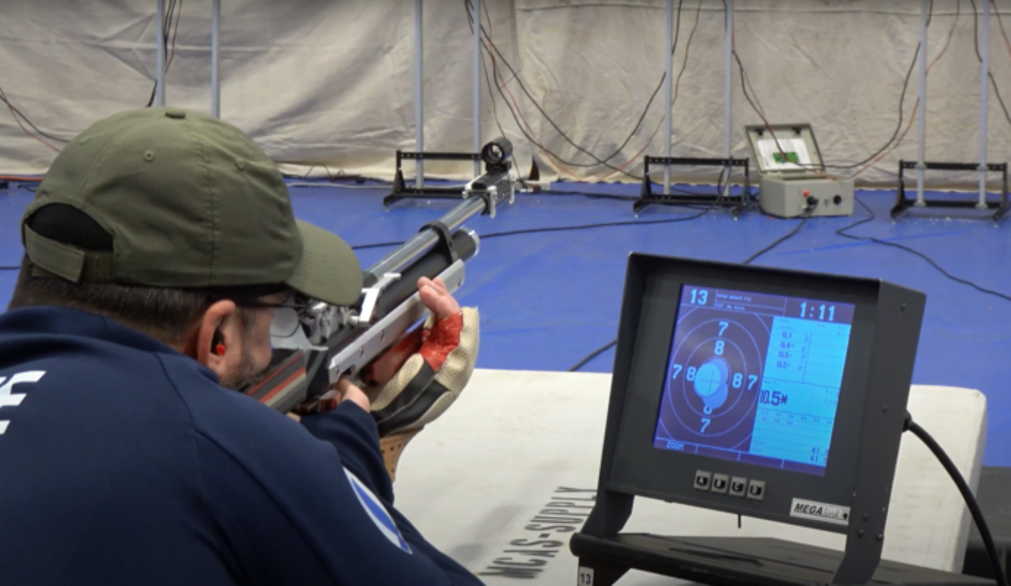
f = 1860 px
Q1. Does the rifle barrel lie farther from the camera than the electronic monitor near (761, 391)?
A1. Yes.

Q2. Which has the lower depth value, the air rifle near (384, 296) or the green baseball cap?
A2. The green baseball cap.

Q3. How far back from the lens is pixel (649, 377)?
A3. 1.80 metres.

Q4. Give the depth of pixel (1010, 440) relative to the camera.
A4. 3.07 metres.

Q5. am i right that pixel (349, 418) is further from camera than pixel (123, 432)
A5. Yes.

Q6. In the actual world, the air rifle near (384, 296) is how far from the electronic monitor near (761, 391)?
A6. 0.44 metres.

Q7. The green baseball cap near (186, 211) is how far from the rifle barrel near (425, 239)?
A7. 0.68 metres.

